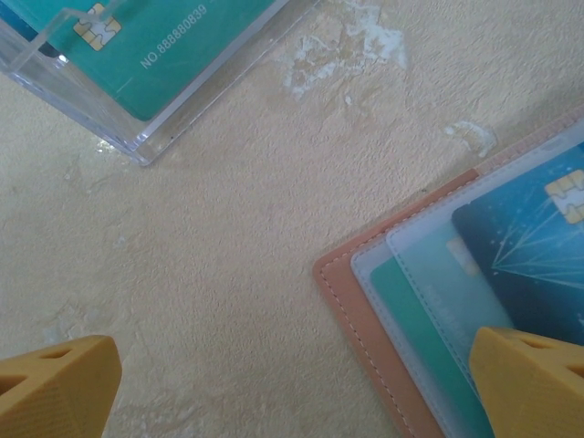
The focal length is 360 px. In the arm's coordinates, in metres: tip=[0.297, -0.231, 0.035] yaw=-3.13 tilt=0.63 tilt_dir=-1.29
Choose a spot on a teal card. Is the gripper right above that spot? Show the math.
Teal card: at (428, 333)
Spot straight below the gripper: (303, 333)
Error right in the image ≈ 0.037 m
Error up in the image ≈ 0.003 m
Image right, in the arm's axes = (cos(yaw), sin(yaw)) = (cos(-3.13), sin(-3.13)) = (-1.000, -0.012)
Image up, in the arm's axes = (-sin(yaw), cos(yaw)) = (0.012, -1.000)
Move = error right × image right + error up × image up = 0.037 × (-1.000, -0.012) + 0.003 × (0.012, -1.000) = (-0.037, -0.003) m
Goal = tip + move = (0.297, -0.231) + (-0.037, -0.003) = (0.260, -0.234) m
Distance to move = √((-0.037)² + (-0.003)²) = 0.037 m
Lined up (within 0.02 m)? 0.037 ≥ 0.02, so no
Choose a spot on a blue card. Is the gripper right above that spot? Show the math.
Blue card: at (535, 242)
Spot straight below the gripper: (303, 333)
Error right in the image ≈ 0.062 m
Error up in the image ≈ 0.027 m
Image right, in the arm's axes = (cos(yaw), sin(yaw)) = (cos(-3.13), sin(-3.13)) = (-1.000, -0.012)
Image up, in the arm's axes = (-sin(yaw), cos(yaw)) = (0.012, -1.000)
Move = error right × image right + error up × image up = 0.062 × (-1.000, -0.012) + 0.027 × (0.012, -1.000) = (-0.062, -0.028) m
Goal = tip + move = (0.297, -0.231) + (-0.062, -0.028) = (0.235, -0.259) m
Distance to move = √((-0.062)² + (-0.028)²) = 0.068 m
Lined up (within 0.02 m)? 0.068 ≥ 0.02, so no
